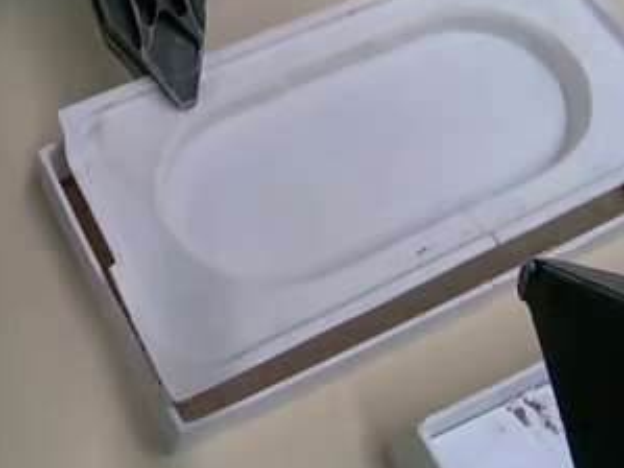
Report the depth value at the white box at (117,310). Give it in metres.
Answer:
~0.223 metres
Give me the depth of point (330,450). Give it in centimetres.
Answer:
~21.5 centimetres
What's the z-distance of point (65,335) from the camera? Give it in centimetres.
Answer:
~22.0 centimetres
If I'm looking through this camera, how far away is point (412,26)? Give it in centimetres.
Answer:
~27.1 centimetres
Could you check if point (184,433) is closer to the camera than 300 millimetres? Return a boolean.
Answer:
true
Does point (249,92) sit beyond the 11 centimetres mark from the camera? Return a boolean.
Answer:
true
